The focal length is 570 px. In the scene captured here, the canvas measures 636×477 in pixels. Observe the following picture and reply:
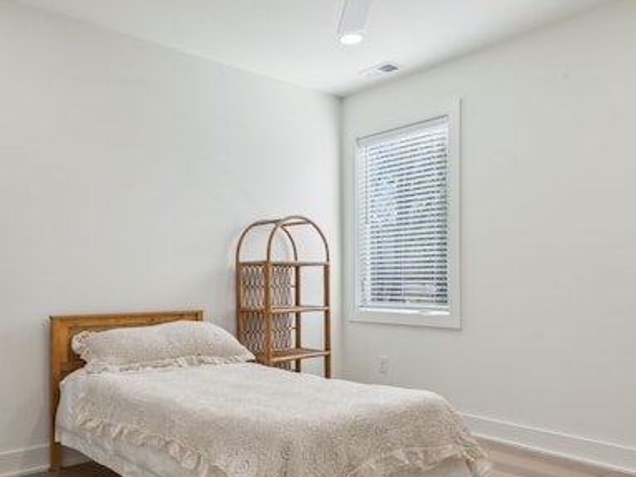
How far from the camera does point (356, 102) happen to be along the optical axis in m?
5.01

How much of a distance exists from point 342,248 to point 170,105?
196cm

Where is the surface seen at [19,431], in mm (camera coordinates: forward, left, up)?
(2987, 1689, -1086)

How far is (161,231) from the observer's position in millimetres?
3776

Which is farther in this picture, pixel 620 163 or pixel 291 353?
pixel 291 353

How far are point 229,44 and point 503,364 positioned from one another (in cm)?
281

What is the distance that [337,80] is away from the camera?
185 inches

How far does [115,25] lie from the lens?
11.6ft

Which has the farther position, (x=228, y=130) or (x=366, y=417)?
(x=228, y=130)

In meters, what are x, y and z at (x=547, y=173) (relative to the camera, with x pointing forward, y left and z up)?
(3.81, -1.41, 0.39)

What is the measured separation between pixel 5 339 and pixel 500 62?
11.7 feet

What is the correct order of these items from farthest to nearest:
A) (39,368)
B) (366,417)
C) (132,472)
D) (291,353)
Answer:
1. (291,353)
2. (39,368)
3. (132,472)
4. (366,417)

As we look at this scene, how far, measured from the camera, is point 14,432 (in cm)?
296

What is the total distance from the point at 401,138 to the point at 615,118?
5.05 feet

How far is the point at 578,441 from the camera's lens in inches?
139

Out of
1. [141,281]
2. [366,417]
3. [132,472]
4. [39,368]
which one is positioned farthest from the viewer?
[141,281]

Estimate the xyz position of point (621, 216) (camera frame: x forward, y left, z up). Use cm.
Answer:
(349, -170, 11)

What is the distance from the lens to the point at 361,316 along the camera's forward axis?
4844 millimetres

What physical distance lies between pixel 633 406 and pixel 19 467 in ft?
11.4

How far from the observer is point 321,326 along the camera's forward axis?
4.84 meters

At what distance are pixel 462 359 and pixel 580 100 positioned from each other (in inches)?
71.3

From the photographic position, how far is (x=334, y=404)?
2.14m

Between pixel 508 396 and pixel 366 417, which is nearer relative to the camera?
pixel 366 417
